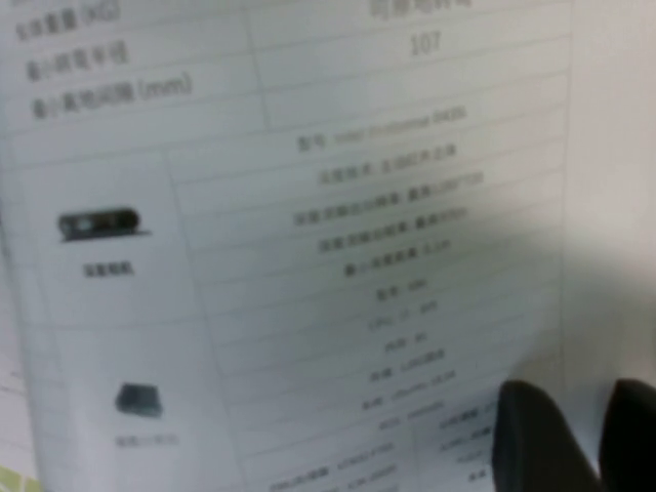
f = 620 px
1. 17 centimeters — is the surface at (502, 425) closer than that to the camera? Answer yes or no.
yes
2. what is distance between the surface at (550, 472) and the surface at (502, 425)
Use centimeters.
2.5 centimeters
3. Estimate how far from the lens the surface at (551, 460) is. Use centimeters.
8.6 centimeters
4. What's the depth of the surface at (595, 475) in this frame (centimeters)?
8.3 centimeters
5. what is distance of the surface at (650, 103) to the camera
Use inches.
4.4 inches
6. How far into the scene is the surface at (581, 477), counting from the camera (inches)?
3.2 inches
